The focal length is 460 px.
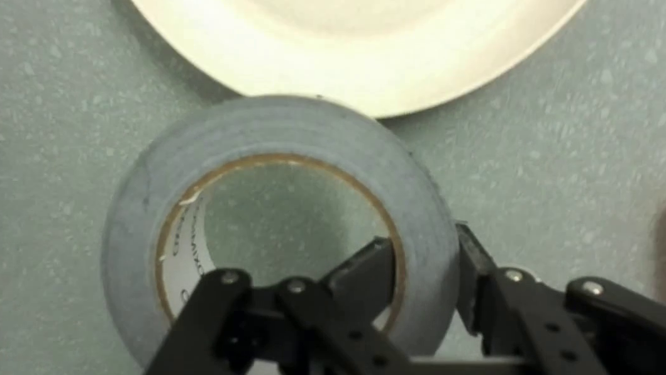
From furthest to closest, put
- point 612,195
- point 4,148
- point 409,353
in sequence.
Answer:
point 4,148 → point 612,195 → point 409,353

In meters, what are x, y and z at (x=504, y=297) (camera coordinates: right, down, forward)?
(0.043, 0.028, 0.116)

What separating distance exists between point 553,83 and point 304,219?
15.8cm

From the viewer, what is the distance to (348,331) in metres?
0.099

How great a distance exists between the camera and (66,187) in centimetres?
29.7

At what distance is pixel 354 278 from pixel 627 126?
0.660 ft

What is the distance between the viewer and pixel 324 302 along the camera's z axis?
11.3 cm

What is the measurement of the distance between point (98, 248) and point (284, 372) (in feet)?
0.774

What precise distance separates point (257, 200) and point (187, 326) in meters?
0.184

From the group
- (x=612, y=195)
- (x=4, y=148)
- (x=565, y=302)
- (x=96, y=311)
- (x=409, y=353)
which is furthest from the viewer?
(x=96, y=311)

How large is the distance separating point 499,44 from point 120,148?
22.4cm

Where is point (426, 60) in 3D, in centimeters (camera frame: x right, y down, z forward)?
(4.7, -6.4, 23.6)

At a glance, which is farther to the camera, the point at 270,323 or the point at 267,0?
the point at 267,0

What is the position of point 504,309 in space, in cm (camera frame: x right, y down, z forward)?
(4.2, 3.0, 11.5)

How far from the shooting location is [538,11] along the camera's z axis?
0.714 ft

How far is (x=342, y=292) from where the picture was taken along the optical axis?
4.98 inches

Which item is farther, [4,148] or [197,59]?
[4,148]

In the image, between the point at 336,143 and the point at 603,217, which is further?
the point at 603,217

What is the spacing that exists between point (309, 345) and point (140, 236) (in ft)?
0.227

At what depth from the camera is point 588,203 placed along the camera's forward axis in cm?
26.3

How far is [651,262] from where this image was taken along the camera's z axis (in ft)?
0.884

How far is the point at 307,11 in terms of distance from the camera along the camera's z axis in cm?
24.2

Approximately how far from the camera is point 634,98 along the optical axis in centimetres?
24.4
